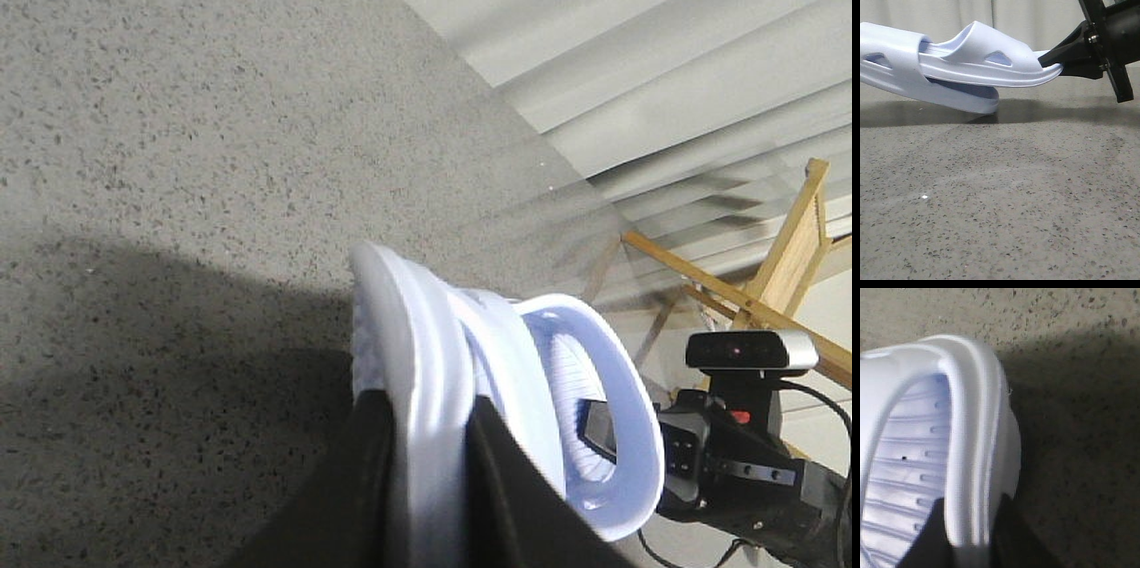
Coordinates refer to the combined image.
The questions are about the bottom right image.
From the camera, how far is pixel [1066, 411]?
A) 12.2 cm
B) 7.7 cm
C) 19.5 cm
C
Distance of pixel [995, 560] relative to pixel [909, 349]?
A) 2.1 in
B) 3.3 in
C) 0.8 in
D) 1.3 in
B
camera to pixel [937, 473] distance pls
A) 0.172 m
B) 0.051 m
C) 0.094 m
A
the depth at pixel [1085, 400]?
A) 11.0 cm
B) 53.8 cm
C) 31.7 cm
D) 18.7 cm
D
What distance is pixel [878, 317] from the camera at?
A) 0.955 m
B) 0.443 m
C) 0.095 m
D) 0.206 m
B
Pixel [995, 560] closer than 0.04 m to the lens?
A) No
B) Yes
A
